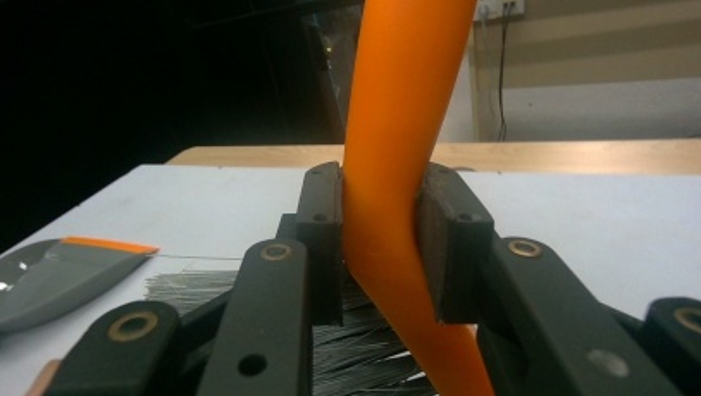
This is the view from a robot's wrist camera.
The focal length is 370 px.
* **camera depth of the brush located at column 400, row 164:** 88 mm
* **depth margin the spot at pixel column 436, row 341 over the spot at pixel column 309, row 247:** 23 mm
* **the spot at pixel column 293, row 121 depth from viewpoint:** 1608 mm
